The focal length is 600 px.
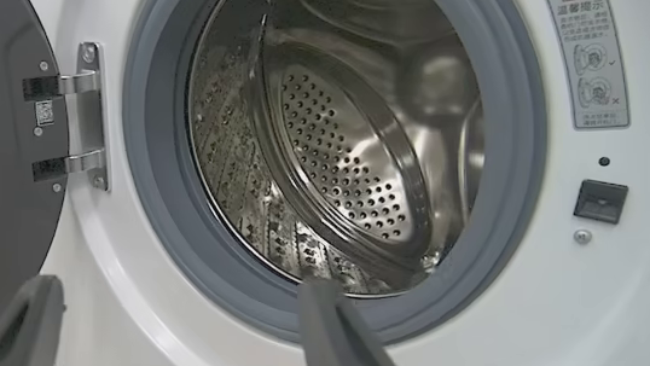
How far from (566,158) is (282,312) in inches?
9.25

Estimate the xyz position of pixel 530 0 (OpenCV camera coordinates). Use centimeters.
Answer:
(10.5, -9.6, 36.7)

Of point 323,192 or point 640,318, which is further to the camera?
point 323,192

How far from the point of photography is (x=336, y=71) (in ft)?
2.677

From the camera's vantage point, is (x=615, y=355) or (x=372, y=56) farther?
(x=372, y=56)

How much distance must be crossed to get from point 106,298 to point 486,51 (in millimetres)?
407

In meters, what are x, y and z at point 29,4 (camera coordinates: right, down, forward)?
(-0.239, -0.150, 0.461)

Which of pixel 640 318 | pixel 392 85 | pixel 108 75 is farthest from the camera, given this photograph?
pixel 392 85

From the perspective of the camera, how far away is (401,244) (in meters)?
0.828

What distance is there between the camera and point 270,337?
0.510 metres

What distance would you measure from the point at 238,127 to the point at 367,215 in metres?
0.210

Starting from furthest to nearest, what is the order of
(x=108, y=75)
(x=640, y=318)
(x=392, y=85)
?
(x=392, y=85) > (x=108, y=75) > (x=640, y=318)

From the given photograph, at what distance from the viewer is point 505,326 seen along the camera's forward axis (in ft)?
1.364

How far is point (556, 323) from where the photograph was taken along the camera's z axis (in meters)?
0.400

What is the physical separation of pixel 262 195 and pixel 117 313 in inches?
11.73

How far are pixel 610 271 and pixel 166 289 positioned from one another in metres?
0.353

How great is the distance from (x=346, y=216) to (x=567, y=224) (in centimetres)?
48.0

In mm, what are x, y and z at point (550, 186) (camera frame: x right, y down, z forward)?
(124, 4, 386)

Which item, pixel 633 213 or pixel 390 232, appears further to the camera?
pixel 390 232

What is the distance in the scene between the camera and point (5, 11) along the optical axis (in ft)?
1.448

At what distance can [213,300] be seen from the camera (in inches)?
20.69

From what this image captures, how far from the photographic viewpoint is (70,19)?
0.508 m

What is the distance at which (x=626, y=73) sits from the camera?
356 millimetres
